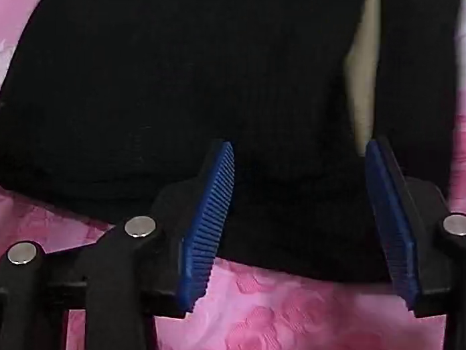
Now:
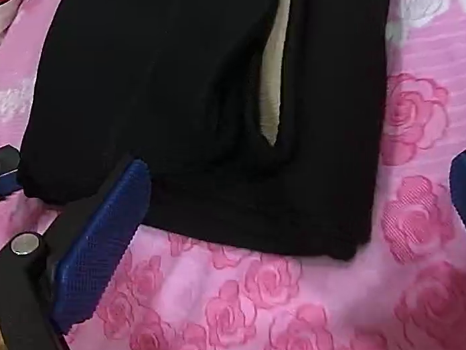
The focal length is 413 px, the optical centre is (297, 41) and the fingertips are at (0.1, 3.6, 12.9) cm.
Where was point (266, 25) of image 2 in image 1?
[350, 46]
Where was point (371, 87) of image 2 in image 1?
[445, 123]
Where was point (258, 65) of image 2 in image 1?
[345, 84]
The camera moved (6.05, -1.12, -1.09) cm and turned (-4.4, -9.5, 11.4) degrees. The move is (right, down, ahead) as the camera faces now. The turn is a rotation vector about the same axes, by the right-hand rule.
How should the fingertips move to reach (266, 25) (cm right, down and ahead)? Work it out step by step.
Match in image 1: (350, 46)
Lens distortion: small
With the camera's turn undone = (350, 46) rotated by (4.4, 9.5, -11.4) degrees = (418, -4)
Parallax in x = 418 - 266 = 152 px
Pixels from centre = 418 - 297 = 121 px
Depth = (focal length * move right - pixels from centre * move ahead) / parallax = (413 * 6.05 - 121 * (-1.09)) / 152 = (2498.65 - (-131.89)) / 152 = 2630.54 / 152 = 17.3 cm
Right of the camera = (x - centre x) * depth / focal length = (266 - 297) * 17.3 / 413 = -1.3 cm
Down from the camera = (y - centre y) * depth / focal length = (25 - 41) * 17.3 / 413 = -0.7 cm
From the fingertips = (right, down, depth) - fingertips = (-1.3, -0.7, 17.3) - (0.1, 3.6, 12.9) = (-1.4, -4.3, 4.4) cm
Is that point where the fingertips would close? no
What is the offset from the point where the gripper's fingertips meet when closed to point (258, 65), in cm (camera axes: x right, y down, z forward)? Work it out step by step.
Match in image 1: (345, 84)
Lens distortion: small
With the camera's turn undone = (345, 84) rotated by (4.4, 9.5, -11.4) degrees = (420, 36)
Parallax in x = 420 - 258 = 162 px
Pixels from centre = 420 - 297 = 123 px
Depth = (focal length * move right - pixels from centre * move ahead) / parallax = (413 * 6.05 - 123 * (-1.09)) / 162 = (2498.65 - (-134.07)) / 162 = 2632.72 / 162 = 16.3 cm
Right of the camera = (x - centre x) * depth / focal length = (258 - 297) * 16.3 / 413 = -1.5 cm
Down from the camera = (y - centre y) * depth / focal length = (65 - 41) * 16.3 / 413 = 0.9 cm
From the fingertips = (right, down, depth) - fingertips = (-1.5, 0.9, 16.3) - (0.1, 3.6, 12.9) = (-1.6, -2.7, 3.4) cm
Is that point where the fingertips would close? no
